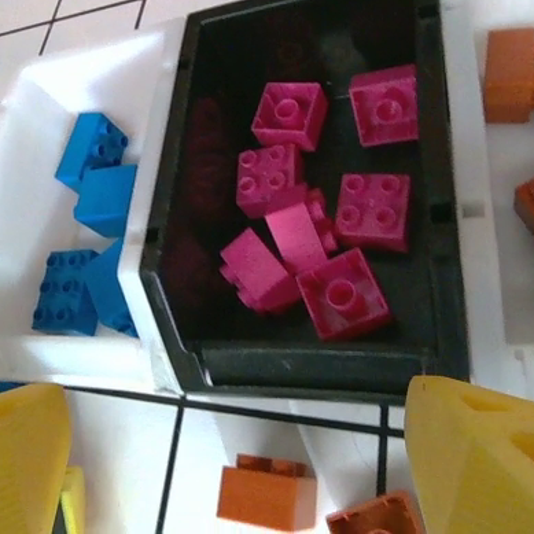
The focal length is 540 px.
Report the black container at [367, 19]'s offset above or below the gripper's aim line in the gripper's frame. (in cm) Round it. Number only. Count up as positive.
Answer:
4
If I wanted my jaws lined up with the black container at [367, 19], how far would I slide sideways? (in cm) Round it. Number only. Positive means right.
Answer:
7
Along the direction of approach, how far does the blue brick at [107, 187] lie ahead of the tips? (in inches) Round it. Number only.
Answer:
9
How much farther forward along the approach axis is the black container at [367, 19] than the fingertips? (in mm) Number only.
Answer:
198
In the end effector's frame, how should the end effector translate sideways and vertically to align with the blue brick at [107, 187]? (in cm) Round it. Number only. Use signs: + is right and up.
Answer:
[-7, -6]
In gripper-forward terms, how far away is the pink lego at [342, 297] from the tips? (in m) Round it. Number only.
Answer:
0.13
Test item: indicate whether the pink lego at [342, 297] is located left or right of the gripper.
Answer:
right
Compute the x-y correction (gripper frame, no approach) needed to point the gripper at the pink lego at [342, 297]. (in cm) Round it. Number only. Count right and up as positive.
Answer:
[5, -7]
